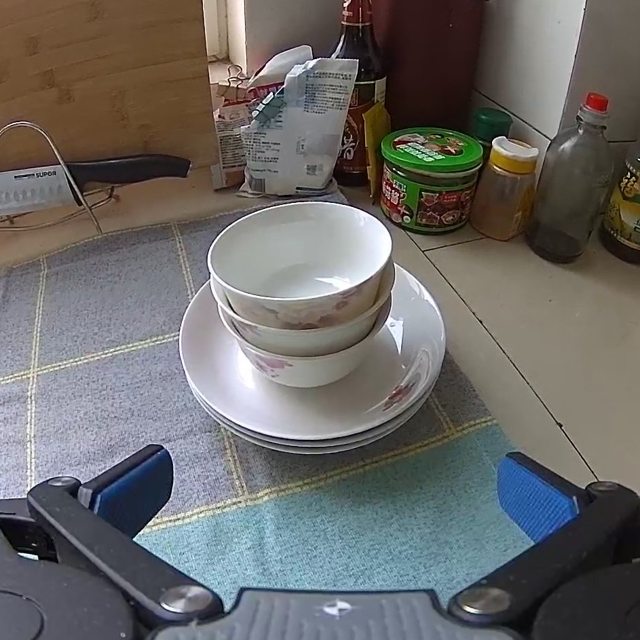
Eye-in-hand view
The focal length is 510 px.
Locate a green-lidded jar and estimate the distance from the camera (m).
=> [431, 178], 0.46m
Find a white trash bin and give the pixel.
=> The camera can't see the white trash bin from here.
